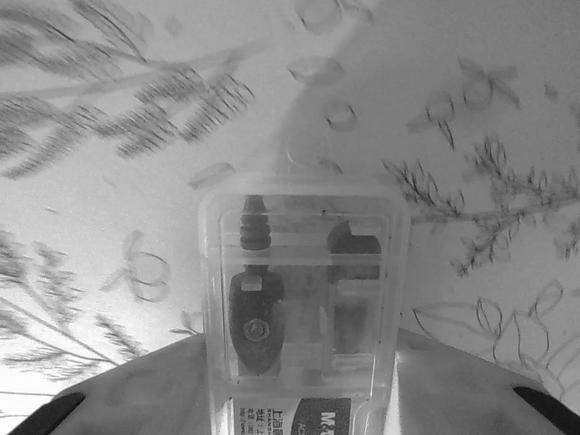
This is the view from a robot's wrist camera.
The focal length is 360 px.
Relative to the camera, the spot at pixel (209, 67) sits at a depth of 0.078 meters.
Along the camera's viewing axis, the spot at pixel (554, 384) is 0.099 meters out.
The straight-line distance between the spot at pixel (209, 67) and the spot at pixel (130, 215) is 0.040 meters.
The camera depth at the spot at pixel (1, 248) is 0.088 meters.
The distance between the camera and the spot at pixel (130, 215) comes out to 0.086 meters.
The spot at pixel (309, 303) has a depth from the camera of 0.082 meters.
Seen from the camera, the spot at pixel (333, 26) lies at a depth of 0.076 meters.
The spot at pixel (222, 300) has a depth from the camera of 0.081 meters.
